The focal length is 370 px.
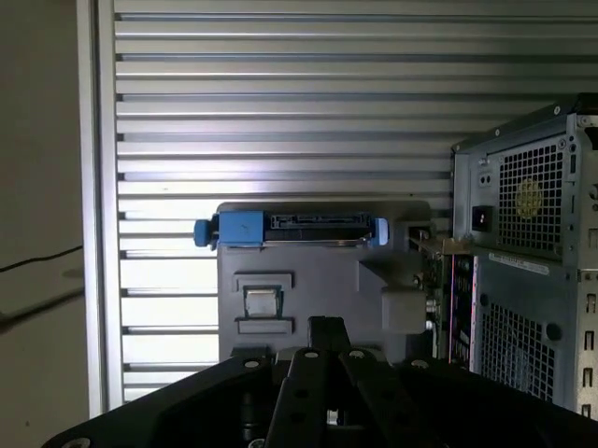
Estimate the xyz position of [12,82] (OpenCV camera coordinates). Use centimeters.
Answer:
(-89.3, -45.4, 113.7)

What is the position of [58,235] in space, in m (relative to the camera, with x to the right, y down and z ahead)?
(-0.763, 0.023, 1.156)

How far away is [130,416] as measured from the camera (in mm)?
86

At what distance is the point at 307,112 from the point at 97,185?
0.735 feet

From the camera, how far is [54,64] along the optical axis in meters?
1.134

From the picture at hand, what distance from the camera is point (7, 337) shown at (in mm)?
1171

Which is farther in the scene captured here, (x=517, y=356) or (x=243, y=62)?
(x=243, y=62)

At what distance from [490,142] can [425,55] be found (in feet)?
0.408

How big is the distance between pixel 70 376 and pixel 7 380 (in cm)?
20.4

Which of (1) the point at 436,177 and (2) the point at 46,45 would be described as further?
(2) the point at 46,45

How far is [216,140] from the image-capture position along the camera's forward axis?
0.370 meters

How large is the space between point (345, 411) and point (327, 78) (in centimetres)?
32.9

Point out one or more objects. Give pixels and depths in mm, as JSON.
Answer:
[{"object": "ram", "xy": [439, 290], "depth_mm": 301}]

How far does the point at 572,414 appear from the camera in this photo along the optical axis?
8.5 cm

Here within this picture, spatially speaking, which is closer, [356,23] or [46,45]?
[356,23]

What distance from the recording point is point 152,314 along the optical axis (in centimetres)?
37.8

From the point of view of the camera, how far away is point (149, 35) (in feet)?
1.187

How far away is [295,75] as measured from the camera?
14.48 inches
